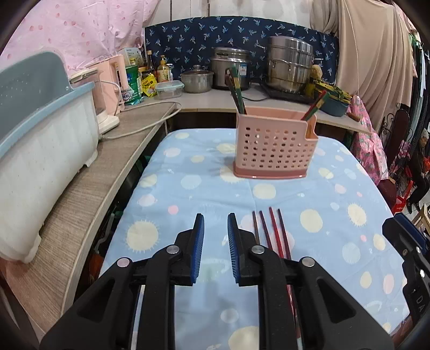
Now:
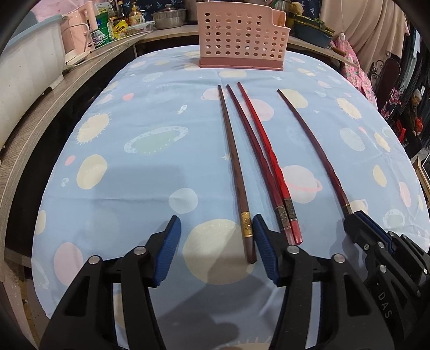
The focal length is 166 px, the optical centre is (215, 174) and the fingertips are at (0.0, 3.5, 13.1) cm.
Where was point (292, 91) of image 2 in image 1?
[312, 212]
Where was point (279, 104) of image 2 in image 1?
[299, 232]
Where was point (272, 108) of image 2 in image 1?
[293, 238]
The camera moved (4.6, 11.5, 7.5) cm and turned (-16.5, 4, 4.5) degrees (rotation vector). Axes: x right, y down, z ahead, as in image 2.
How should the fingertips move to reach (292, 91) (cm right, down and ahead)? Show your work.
Same point in image 1: (312, 212)
Lens distortion: too large to triangulate
Estimated depth ≈ 23.5 cm
Right of the camera ≈ 13.1 cm
Down from the camera ≈ -14.1 cm
Offset = (right, down, depth) − fingertips = (13.1, -14.1, 23.5) − (0.0, 3.5, 13.1) = (13.1, -17.6, 10.4) cm
Between the fingers? no
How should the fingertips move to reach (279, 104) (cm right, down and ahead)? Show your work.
Same point in image 1: (299, 232)
Lens distortion: too large to triangulate
Estimated depth ≈ 21.1 cm
Right of the camera ≈ 9.2 cm
Down from the camera ≈ -10.1 cm
Offset = (right, down, depth) − fingertips = (9.2, -10.1, 21.1) − (0.0, 3.5, 13.1) = (9.2, -13.6, 8.0) cm
Between the fingers? no
